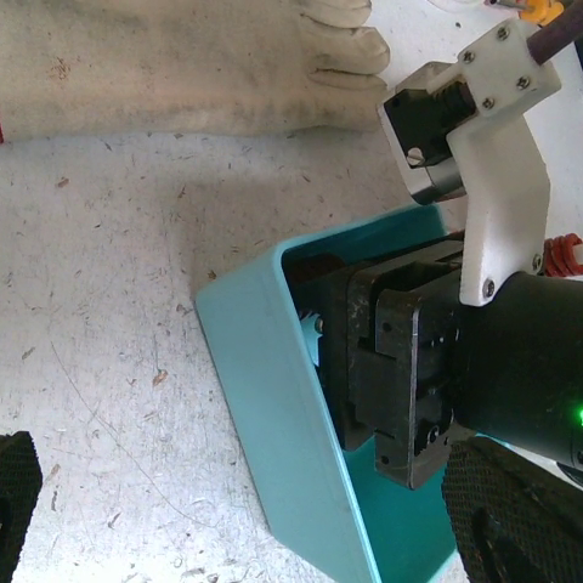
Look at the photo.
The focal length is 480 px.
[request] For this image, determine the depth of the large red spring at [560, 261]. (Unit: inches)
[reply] 12.7 inches
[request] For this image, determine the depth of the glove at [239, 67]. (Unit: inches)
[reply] 8.9 inches
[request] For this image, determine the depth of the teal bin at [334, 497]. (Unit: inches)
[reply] 6.7 inches
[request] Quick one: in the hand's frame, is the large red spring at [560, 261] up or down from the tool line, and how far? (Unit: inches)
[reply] 1.8 inches down
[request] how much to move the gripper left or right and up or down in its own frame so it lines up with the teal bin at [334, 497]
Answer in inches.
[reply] 1.2 inches right and 2.6 inches down
